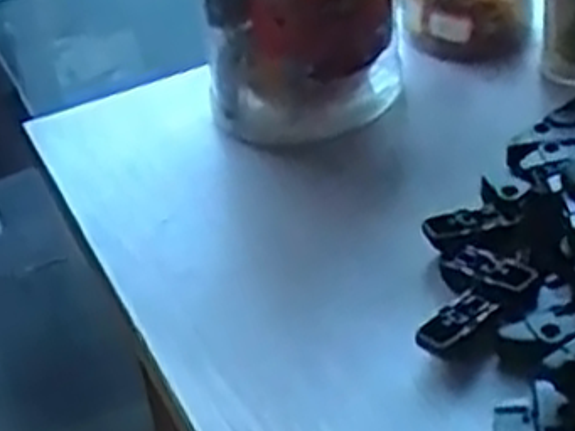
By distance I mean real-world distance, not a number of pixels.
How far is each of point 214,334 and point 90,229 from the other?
81 mm

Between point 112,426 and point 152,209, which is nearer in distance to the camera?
point 152,209

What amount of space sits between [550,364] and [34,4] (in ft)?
2.699

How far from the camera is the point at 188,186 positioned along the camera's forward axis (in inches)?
25.02

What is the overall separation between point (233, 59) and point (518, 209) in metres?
0.184

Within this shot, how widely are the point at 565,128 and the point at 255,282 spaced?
184 millimetres

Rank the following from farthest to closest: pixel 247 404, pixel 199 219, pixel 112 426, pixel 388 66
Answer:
pixel 112 426 → pixel 388 66 → pixel 199 219 → pixel 247 404

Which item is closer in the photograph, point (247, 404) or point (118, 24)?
point (247, 404)

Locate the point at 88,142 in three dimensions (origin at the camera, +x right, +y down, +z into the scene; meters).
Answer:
(-0.113, -0.042, 0.647)

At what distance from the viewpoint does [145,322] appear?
1.782 feet

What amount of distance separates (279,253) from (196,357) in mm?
87

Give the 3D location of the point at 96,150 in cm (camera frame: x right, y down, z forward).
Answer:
(-10.8, -3.7, 64.4)

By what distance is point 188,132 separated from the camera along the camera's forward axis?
2.204ft

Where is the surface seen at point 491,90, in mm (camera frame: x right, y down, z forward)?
(124, -76, 688)

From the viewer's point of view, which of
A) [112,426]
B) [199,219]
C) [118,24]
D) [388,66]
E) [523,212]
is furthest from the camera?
[112,426]

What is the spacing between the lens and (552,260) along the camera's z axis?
0.529 metres

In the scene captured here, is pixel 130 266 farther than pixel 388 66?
No

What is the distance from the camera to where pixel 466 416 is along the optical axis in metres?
0.485

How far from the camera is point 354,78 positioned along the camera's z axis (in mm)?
647

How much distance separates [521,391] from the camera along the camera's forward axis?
0.470 metres

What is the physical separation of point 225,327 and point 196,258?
5.6 centimetres

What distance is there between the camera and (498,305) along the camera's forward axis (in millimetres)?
510

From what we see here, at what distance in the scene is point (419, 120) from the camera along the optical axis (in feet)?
2.185
